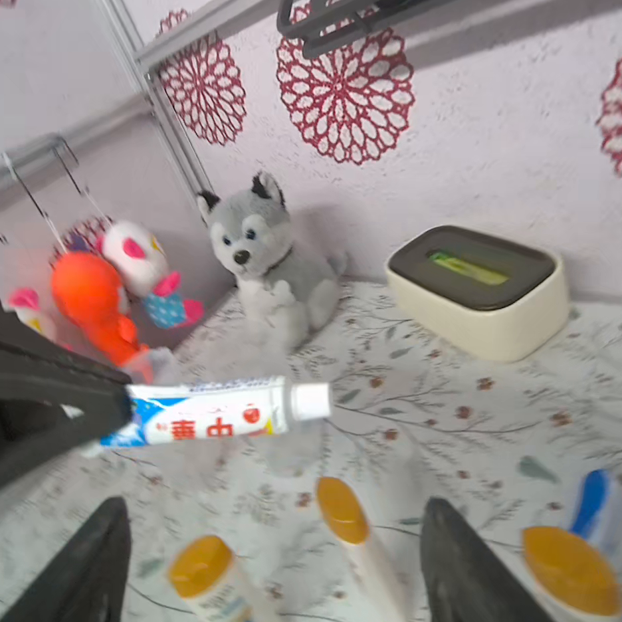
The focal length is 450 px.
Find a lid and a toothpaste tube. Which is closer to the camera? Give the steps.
Lid: at (575, 575), depth ~ 20.4 cm
Toothpaste tube: at (260, 406), depth ~ 13.9 cm
Comparison: 13.9 < 20.4
Closer: toothpaste tube
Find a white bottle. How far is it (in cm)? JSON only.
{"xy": [211, 583], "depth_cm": 29.3}
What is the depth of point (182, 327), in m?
0.804
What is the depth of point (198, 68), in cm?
73.7
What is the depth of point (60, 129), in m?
0.732
